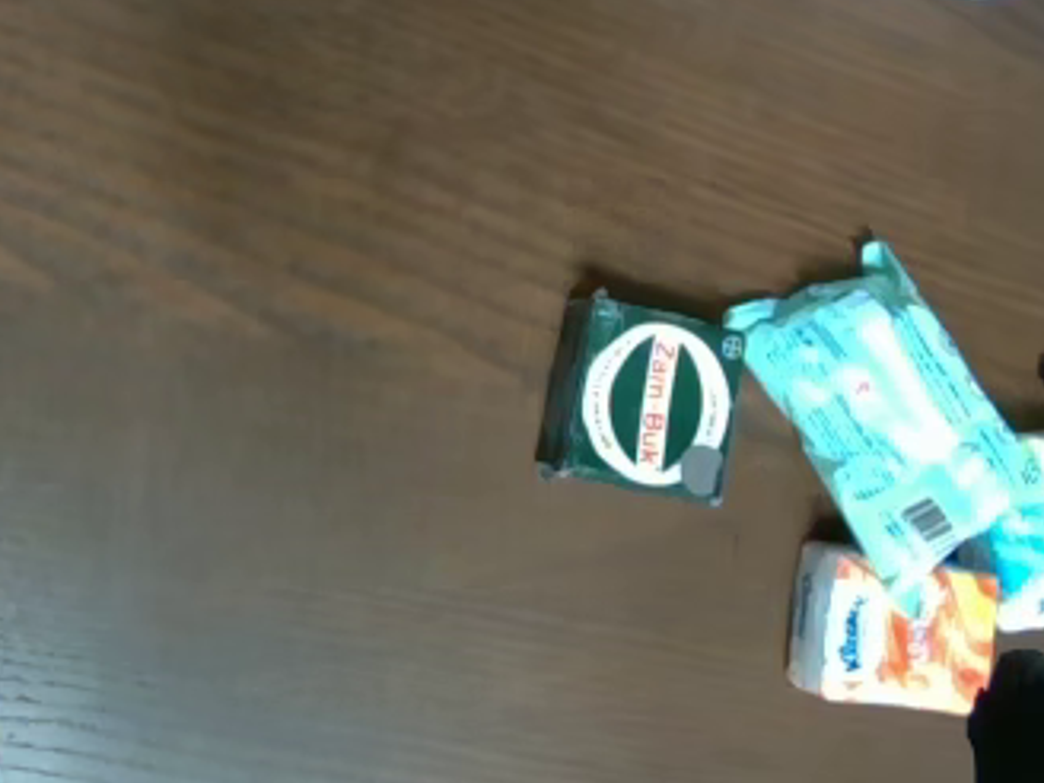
[request] What's the actual width across the small blue-green packet seen at <924, 466>? (Unit: centimeters)
[reply] 6.5 cm
[request] How far is the small blue-green packet seen at <924, 466> from me, looking through this camera? (Unit: centimeters)
[reply] 37.3 cm
[request] Measure longest side of the small blue-green packet seen at <924, 466>. (Unit: centimeters)
[reply] 10.5 cm
[request] I'm about to grab the dark green packet seen at <647, 364>. How wide is it? (Unit: centimeters)
[reply] 6.5 cm
